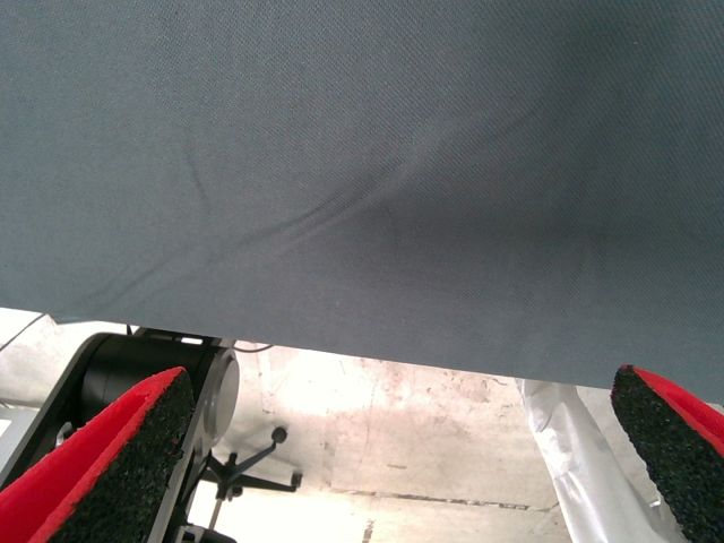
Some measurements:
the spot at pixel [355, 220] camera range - 177 mm
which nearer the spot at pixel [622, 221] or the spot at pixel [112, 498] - the spot at pixel [112, 498]
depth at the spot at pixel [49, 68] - 145 mm
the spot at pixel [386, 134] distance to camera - 154 mm
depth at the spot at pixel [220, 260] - 194 mm
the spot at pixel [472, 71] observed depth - 139 mm
